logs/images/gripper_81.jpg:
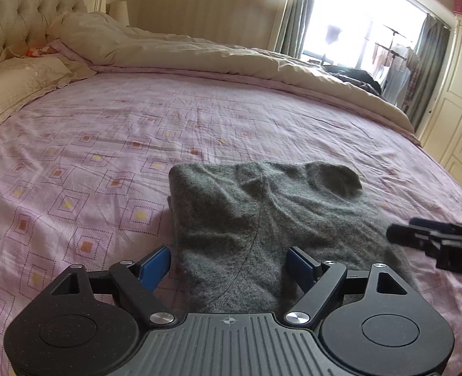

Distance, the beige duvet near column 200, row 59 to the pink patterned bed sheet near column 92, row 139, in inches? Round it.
around 22 in
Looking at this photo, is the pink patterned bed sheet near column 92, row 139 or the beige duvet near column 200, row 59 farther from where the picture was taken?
the beige duvet
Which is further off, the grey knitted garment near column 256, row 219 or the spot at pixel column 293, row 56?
the spot at pixel column 293, row 56
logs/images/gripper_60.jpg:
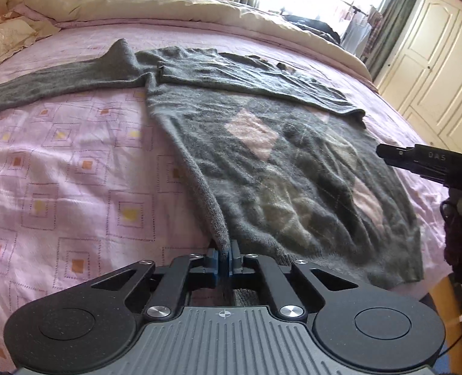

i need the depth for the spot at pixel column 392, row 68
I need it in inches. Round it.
around 67 in
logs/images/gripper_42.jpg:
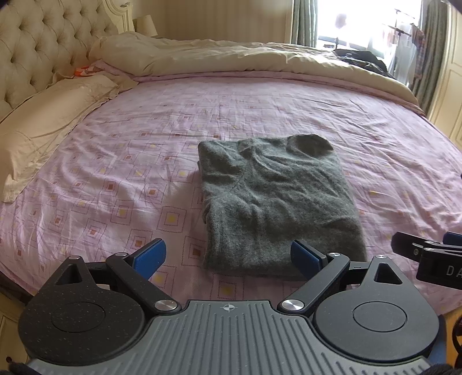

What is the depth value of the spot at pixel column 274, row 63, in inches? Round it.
around 32 in
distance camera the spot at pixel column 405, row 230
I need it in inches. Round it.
around 10 in
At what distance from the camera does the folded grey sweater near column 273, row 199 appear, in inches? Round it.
around 10 in
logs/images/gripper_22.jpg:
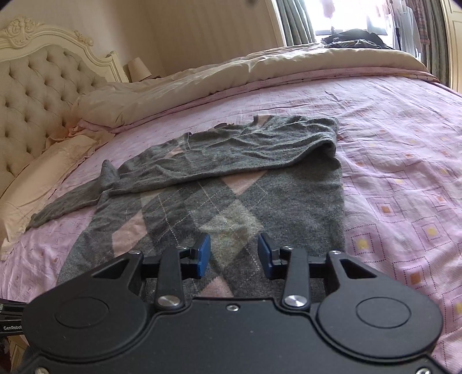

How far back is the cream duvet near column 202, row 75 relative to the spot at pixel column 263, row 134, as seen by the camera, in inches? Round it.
around 18 in
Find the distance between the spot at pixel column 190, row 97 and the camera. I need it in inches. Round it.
around 32 in
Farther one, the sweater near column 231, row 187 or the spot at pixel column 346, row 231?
the sweater near column 231, row 187
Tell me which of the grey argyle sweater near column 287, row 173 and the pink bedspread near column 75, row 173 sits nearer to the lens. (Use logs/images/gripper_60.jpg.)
the pink bedspread
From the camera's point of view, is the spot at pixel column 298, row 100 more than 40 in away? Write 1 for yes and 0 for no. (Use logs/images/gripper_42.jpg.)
0
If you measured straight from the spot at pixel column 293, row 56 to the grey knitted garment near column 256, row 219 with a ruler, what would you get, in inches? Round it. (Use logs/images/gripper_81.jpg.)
around 106 in
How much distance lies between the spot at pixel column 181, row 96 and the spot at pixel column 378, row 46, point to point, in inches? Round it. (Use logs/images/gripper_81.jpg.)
around 109 in
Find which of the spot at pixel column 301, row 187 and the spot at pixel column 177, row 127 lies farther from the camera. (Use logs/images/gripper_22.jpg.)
the spot at pixel column 177, row 127
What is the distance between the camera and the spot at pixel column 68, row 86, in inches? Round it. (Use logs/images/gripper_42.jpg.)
around 24 in
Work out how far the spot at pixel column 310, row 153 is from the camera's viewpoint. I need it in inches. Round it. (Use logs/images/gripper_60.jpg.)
around 10 in
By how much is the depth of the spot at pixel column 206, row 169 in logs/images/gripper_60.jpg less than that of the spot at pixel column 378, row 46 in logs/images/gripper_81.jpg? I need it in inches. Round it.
67 in
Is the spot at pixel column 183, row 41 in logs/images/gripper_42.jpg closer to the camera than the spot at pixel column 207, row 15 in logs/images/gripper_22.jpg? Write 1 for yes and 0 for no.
1
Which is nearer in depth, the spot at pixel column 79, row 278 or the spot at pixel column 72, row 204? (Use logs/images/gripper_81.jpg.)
the spot at pixel column 79, row 278
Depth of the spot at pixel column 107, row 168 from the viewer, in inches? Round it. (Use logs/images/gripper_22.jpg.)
around 18 in
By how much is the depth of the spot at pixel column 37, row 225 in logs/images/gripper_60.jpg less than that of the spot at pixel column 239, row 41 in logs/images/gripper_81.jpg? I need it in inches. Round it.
72 in
